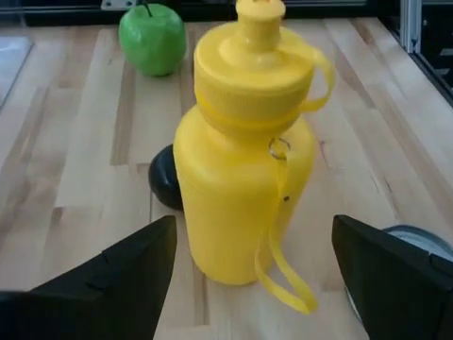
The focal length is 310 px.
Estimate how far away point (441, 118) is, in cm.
36.3
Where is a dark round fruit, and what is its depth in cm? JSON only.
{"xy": [162, 179], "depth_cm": 24.7}
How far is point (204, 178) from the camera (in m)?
0.142
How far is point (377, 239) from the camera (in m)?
0.084
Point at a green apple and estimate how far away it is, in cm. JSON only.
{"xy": [152, 37], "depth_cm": 34.4}
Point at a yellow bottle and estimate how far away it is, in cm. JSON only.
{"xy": [245, 170], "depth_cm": 13.6}
